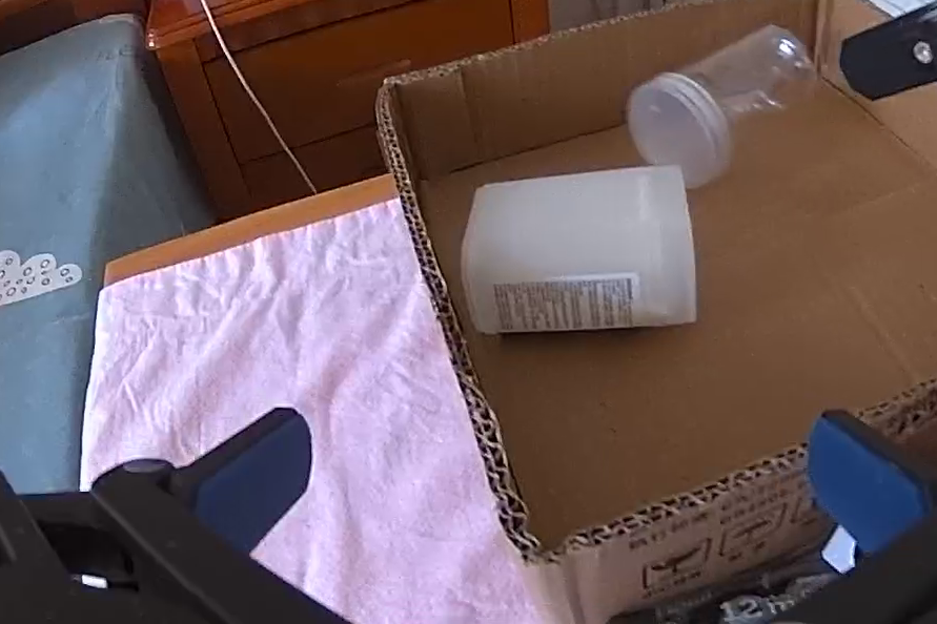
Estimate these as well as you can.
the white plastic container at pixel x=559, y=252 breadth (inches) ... 3.2
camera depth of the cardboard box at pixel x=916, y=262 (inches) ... 12.3
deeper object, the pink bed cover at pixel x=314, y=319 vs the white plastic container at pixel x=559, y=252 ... pink bed cover
